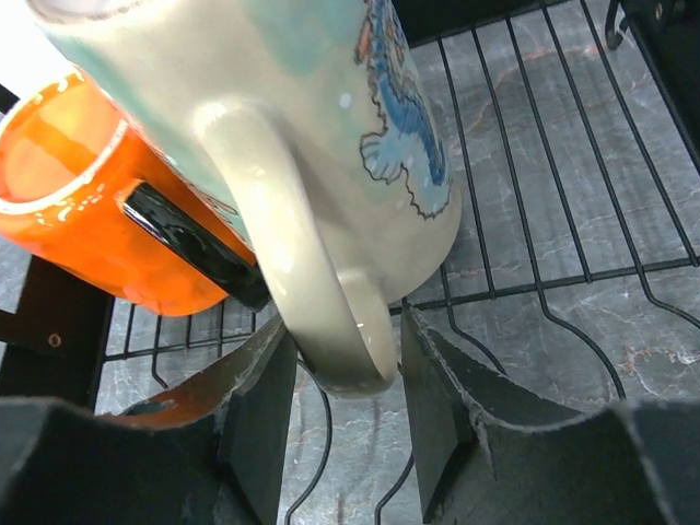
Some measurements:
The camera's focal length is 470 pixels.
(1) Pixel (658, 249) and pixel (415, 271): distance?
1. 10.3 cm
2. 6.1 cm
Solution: 1.
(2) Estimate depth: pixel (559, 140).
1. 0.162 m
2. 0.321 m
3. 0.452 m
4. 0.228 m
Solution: 4.
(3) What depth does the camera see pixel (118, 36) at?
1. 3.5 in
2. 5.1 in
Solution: 1.
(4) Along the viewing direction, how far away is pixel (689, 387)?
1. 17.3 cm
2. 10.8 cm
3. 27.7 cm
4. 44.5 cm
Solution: 1.
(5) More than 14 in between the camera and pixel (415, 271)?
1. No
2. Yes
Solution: 1.
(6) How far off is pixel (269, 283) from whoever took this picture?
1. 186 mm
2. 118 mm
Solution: 2.
